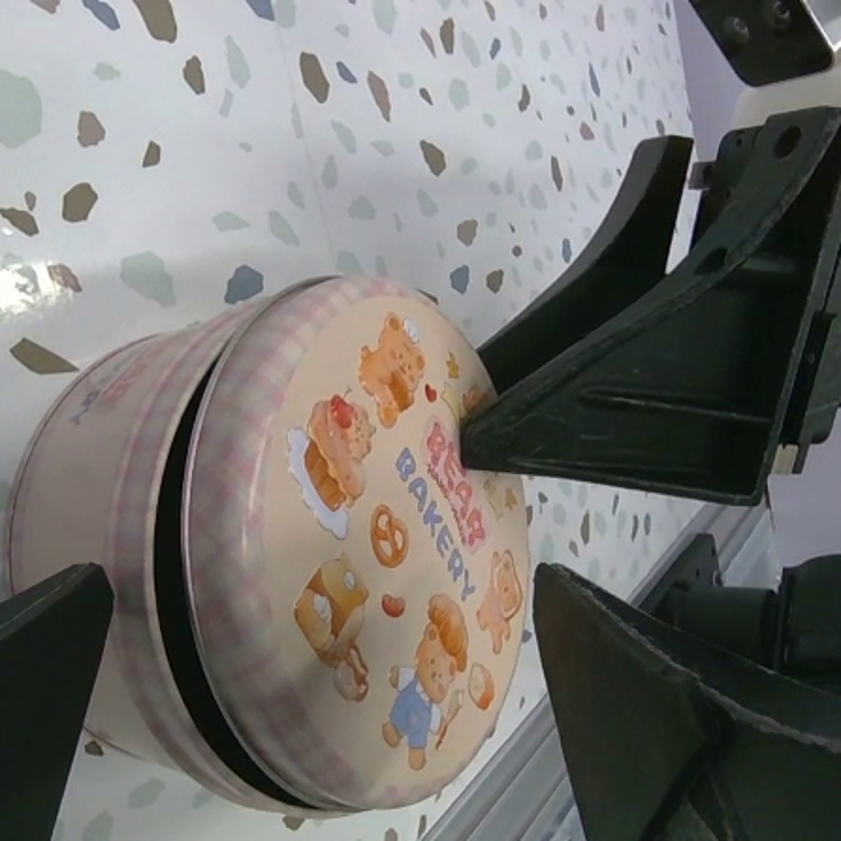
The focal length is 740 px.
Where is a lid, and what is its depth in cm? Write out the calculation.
Position in the image: (384, 546)
Edges: (337, 279), (375, 806)
Apparent size = √((375 − 337)² + (806 − 279)²) = 528 px
True size ≈ 12.0 cm
Distance from the camera = focal length × true size ÷ apparent size = 740 × 12.0 ÷ 528 = 16.8 cm
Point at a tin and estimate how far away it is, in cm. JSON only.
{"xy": [83, 508], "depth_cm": 15.9}
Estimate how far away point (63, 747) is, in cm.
12.3
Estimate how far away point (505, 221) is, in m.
0.387
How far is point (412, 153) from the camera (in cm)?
32.9
